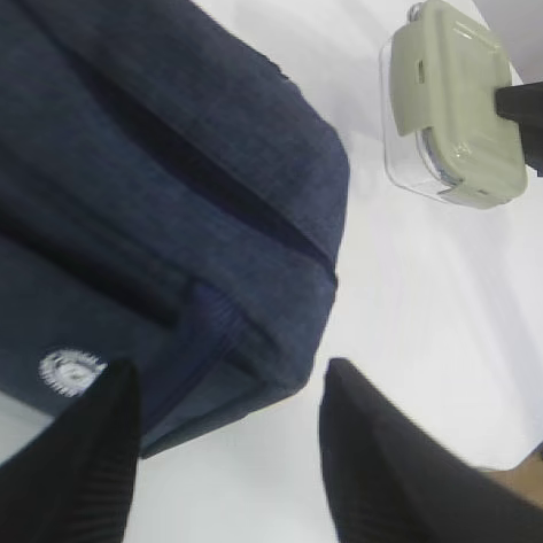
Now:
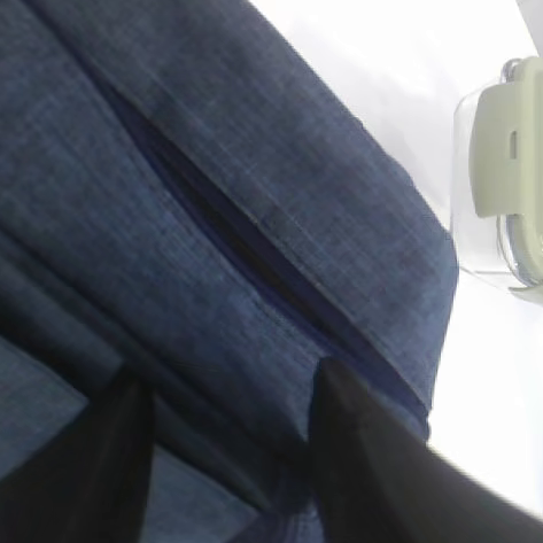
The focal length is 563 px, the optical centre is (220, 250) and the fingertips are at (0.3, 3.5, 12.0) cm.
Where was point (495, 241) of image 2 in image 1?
[417, 155]
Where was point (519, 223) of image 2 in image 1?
[432, 134]
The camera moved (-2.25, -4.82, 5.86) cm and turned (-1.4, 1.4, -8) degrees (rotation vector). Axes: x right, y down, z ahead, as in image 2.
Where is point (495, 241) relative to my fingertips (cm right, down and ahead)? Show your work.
Match in image 1: (417, 155)
Lens distortion: small
Corrected for the turn = (417, 155) rotated by (1.4, -1.4, 8) degrees = (415, 169)
Parallax in x = 415 - 495 = -80 px
Pixels from centre = 415 - 220 = 195 px
Depth = (focal length · move right - pixels from centre · move ahead) / parallax = (563 · (-2.25) - 195 · 5.86) / (-80) = (-1266.75 - 1142.7) / (-80) = -2409.45 / (-80) = 30.1 cm
Right of the camera ≈ 14.5 cm
Down from the camera ≈ -0.4 cm
Offset = (right, down, depth) - fingertips = (14.5, -0.4, 30.1) - (0.3, 3.5, 12.0) = (14.2, -3.9, 18.1) cm
Is that point where the fingertips would close? no
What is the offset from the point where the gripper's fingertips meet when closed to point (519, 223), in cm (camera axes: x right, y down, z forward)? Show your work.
Match in image 1: (432, 134)
Lens distortion: small
Corrected for the turn = (432, 134) rotated by (1.4, -1.4, 8) degrees = (432, 150)
Parallax in x = 432 - 519 = -87 px
Pixels from centre = 432 - 220 = 212 px
Depth = (focal length · move right - pixels from centre · move ahead) / parallax = (563 · (-2.25) - 212 · 5.86) / (-87) = (-1266.75 - 1242.32) / (-87) = -2509.07 / (-87) = 28.8 cm
Right of the camera = (x - centre x) · depth / focal length = (519 - 220) · 28.8 / 563 = 15.3 cm
Down from the camera = (y - centre y) · depth / focal length = (223 - 250) · 28.8 / 563 = -1.4 cm
Offset = (right, down, depth) - fingertips = (15.3, -1.4, 28.8) - (0.3, 3.5, 12.0) = (15.0, -4.9, 16.8) cm
Is that point where the fingertips would close? no
